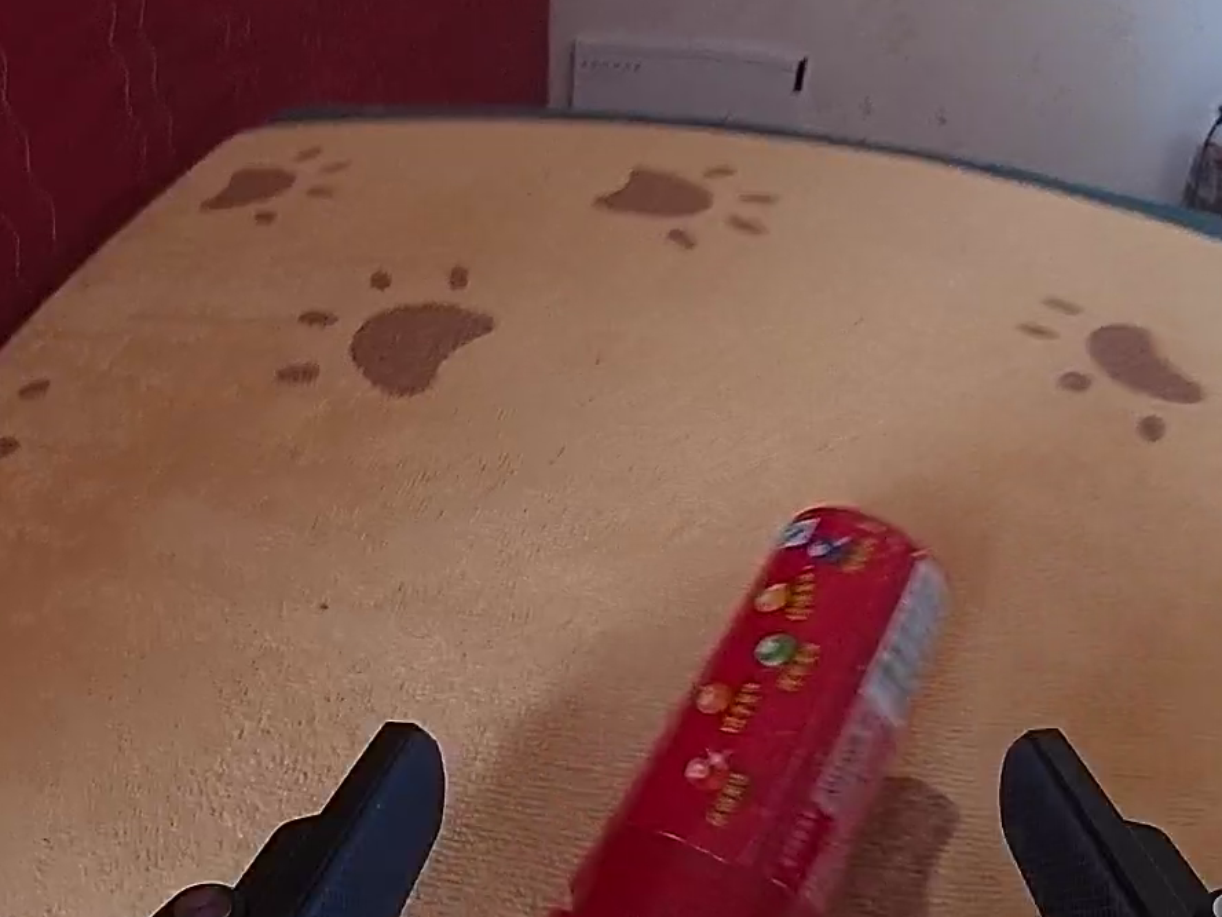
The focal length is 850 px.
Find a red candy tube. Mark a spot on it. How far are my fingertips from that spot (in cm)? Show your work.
Where the fingertips would meet: pixel (715, 727), depth ~ 13.1 cm
Red candy tube: pixel (697, 905), depth ~ 10.0 cm
Forward = object depth - fingertip depth = 10.0 - 13.1 = -3.1 cm
Right of the fingertips ~ -0.2 cm
Down from the fingertips ~ 1.6 cm
Total distance = sqrt(forward**2 + right**2 + down**2) = sqrt((-3.1)**2 + (-0.2)**2 + 1.6**2) = 3.5 cm
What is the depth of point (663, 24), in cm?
131.4
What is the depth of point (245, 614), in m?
0.154
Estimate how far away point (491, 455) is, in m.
0.193
